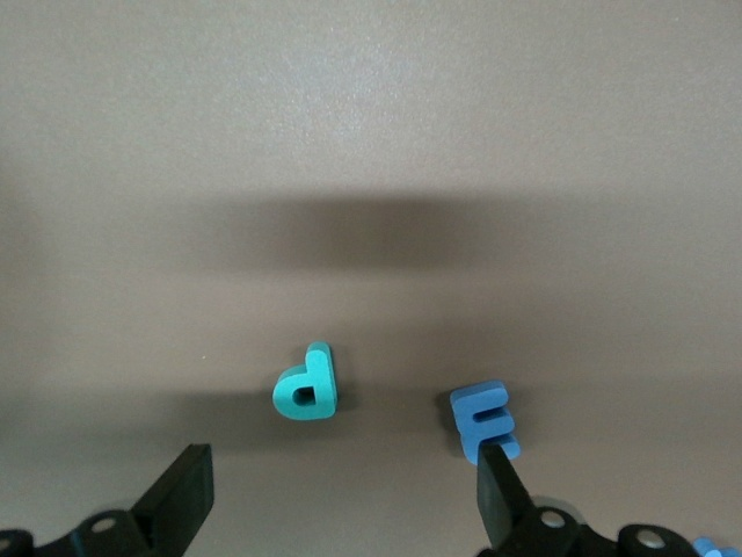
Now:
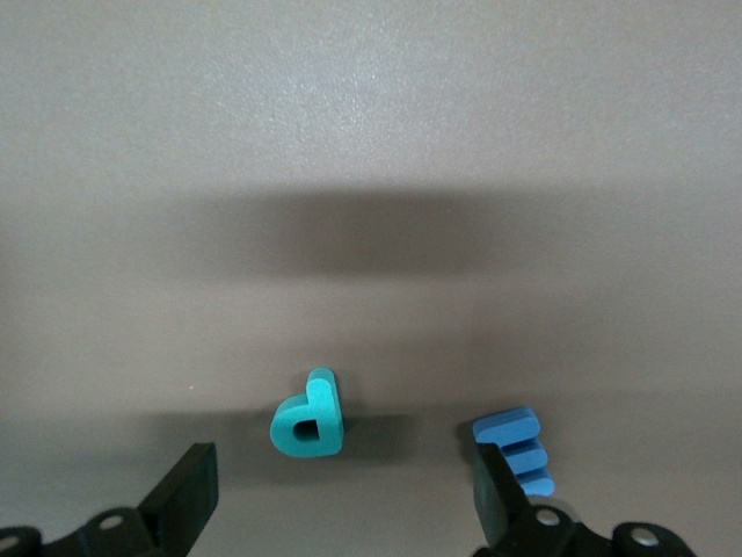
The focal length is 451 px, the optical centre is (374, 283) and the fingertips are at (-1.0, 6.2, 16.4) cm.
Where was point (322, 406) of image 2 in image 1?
[318, 375]
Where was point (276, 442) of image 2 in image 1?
[277, 406]
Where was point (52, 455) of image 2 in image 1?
[73, 426]
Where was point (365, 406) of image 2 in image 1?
[357, 375]
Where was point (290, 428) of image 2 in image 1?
[290, 394]
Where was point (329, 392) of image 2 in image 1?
[325, 363]
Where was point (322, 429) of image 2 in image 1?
[319, 395]
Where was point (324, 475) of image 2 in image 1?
[319, 433]
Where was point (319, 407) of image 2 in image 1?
[316, 376]
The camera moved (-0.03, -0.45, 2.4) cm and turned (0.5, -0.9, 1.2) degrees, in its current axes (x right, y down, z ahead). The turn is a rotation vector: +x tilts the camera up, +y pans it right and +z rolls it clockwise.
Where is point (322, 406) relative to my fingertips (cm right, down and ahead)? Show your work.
Same point in image 1: (318, 375)
Lens distortion: small
Corrected for the turn = (318, 375) rotated by (-0.5, 0.9, -1.2) degrees = (327, 380)
Parallax in y = 380 - 406 = -26 px
Pixels from centre = 380 - 283 = 97 px
Depth = (focal length · move down - pixels from centre · move ahead) / parallax = (451 · (-0.45) - 97 · 2.4) / (-26) = (-202.95 - 232.8) / (-26) = -435.75 / (-26) = 16.8 cm
Right of the camera = (x - centre x) · depth / focal length = (322 - 374) · 16.8 / 451 = -1.9 cm
Down from the camera = (y - centre y) · depth / focal length = (406 - 283) · 16.8 / 451 = 4.6 cm
From the fingertips = (right, down, depth) - fingertips = (-1.9, 4.6, 16.8) - (-1.0, 6.2, 16.4) = (-0.9, -1.6, 0.4) cm
If I closed now, would that point be between the fingertips? maybe
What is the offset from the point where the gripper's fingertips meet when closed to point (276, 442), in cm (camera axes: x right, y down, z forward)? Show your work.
Same point in image 1: (277, 406)
Lens distortion: small
Corrected for the turn = (277, 406) rotated by (-0.5, 0.9, -1.2) degrees = (287, 412)
Parallax in y = 412 - 442 = -30 px
Pixels from centre = 412 - 283 = 129 px
Depth = (focal length · move down - pixels from centre · move ahead) / parallax = (451 · (-0.45) - 129 · 2.4) / (-30) = (-202.95 - 309.6) / (-30) = -512.55 / (-30) = 17.1 cm
Right of the camera = (x - centre x) · depth / focal length = (276 - 374) · 17.1 / 451 = -3.7 cm
Down from the camera = (y - centre y) · depth / focal length = (442 - 283) · 17.1 / 451 = 6.0 cm
From the fingertips = (right, down, depth) - fingertips = (-3.7, 6.0, 17.1) - (-1.0, 6.2, 16.4) = (-2.7, -0.2, 0.7) cm
If I closed now, would that point be between the fingertips? maybe
